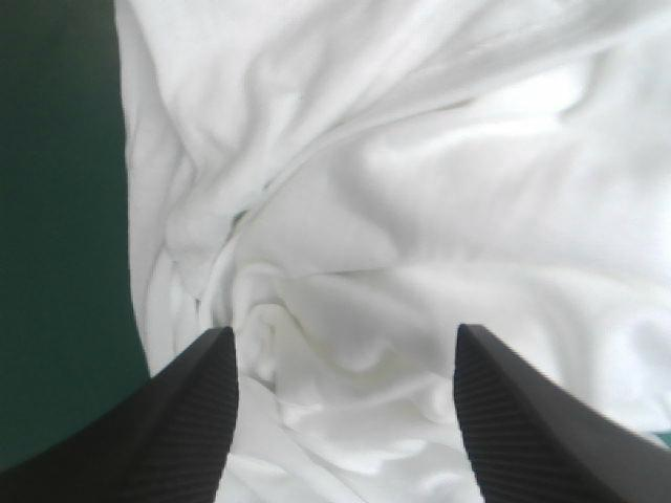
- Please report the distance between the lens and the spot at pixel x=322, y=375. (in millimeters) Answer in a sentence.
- The estimated depth of the spot at pixel x=322, y=375 from the camera is 180mm.
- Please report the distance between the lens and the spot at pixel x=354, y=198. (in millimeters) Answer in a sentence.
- The estimated depth of the spot at pixel x=354, y=198 from the camera is 163mm.
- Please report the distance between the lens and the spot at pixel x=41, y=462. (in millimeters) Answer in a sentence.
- The estimated depth of the spot at pixel x=41, y=462 from the camera is 69mm.
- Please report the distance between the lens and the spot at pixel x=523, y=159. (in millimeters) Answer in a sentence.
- The estimated depth of the spot at pixel x=523, y=159 from the camera is 160mm.
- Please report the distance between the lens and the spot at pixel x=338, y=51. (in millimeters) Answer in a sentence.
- The estimated depth of the spot at pixel x=338, y=51 from the camera is 155mm.
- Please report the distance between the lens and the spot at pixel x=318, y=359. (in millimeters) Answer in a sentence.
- The estimated depth of the spot at pixel x=318, y=359 from the camera is 180mm.
